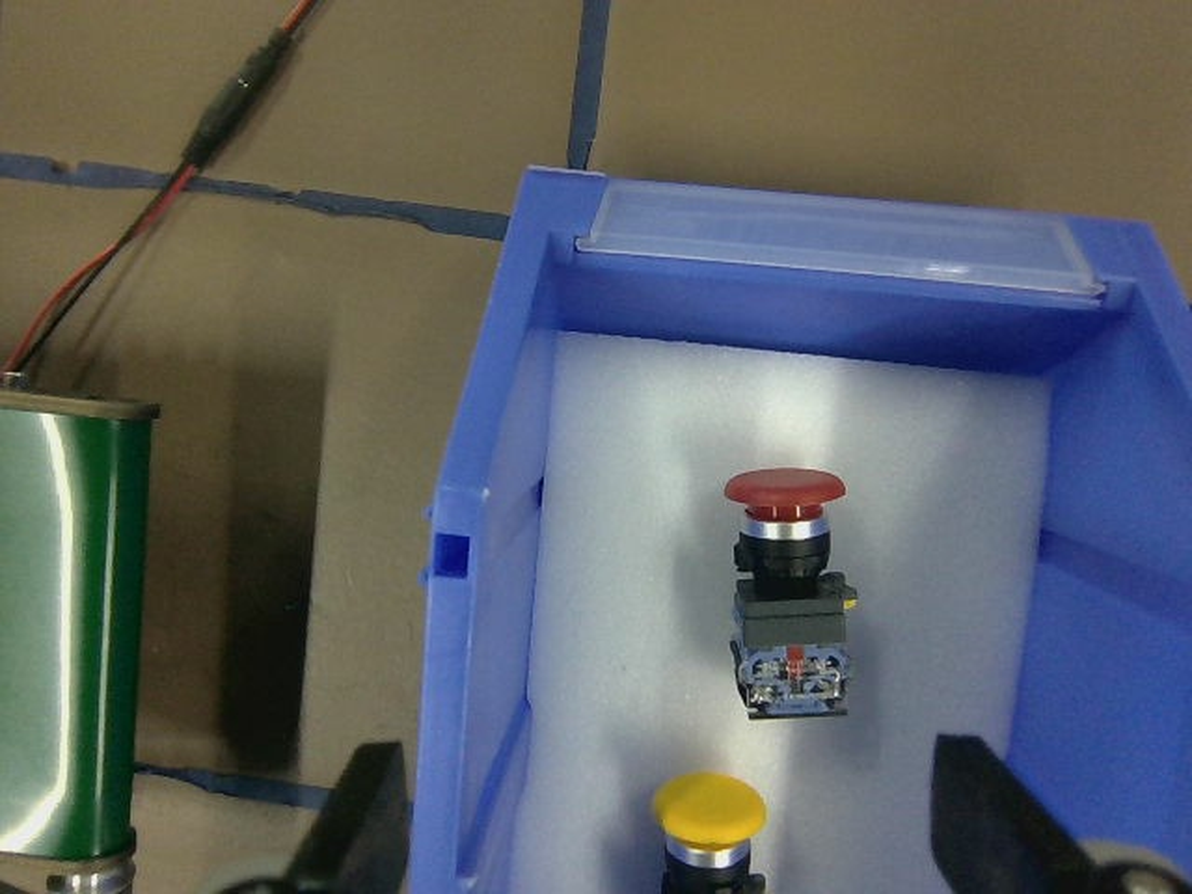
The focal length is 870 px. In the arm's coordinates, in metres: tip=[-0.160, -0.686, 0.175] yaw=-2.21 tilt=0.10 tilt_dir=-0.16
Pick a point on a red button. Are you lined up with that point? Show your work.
Red button: pixel (783, 492)
Spot straight below the gripper: (655, 599)
Offset right in the picture ≈ 0.041 m
Offset up in the picture ≈ 0.040 m
Picture right, in the arm's axes = (cos(yaw), sin(yaw)) = (cos(-2.21), sin(-2.21)) = (-0.597, -0.803)
Picture up, in the arm's axes = (-sin(yaw), cos(yaw)) = (0.803, -0.597)
Move = offset right · picture right + offset up · picture up = 0.041 · (-0.597, -0.803) + 0.040 · (0.803, -0.597) = (0.008, -0.057) m
Goal = tip + move = (-0.160, -0.686) + (0.008, -0.057) = (-0.152, -0.743) m
Distance to move = √(0.008² + (-0.057)²) = 0.058 m
Lined up (within 0.02 m)? 0.058 ≥ 0.02, so no
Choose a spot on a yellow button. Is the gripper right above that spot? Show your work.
Yellow button: pixel (708, 811)
Spot straight below the gripper: (655, 599)
Offset right in the picture ≈ 0.016 m
Offset up in the picture ≈ -0.068 m
Picture right, in the arm's axes = (cos(yaw), sin(yaw)) = (cos(-2.21), sin(-2.21)) = (-0.597, -0.803)
Picture up, in the arm's axes = (-sin(yaw), cos(yaw)) = (0.803, -0.597)
Move = offset right · picture right + offset up · picture up = 0.016 · (-0.597, -0.803) + (-0.068) · (0.803, -0.597) = (-0.064, 0.028) m
Goal = tip + move = (-0.160, -0.686) + (-0.064, 0.028) = (-0.224, -0.658) m
Distance to move = √((-0.064)² + 0.028²) = 0.070 m
Lined up (within 0.02 m)? 0.070 ≥ 0.02, so no
